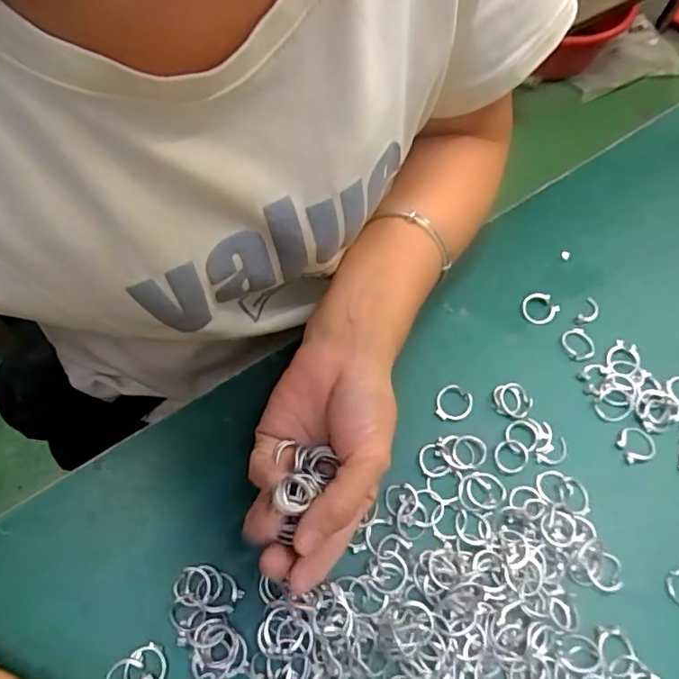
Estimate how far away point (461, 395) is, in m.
0.347
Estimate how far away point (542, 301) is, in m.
0.380
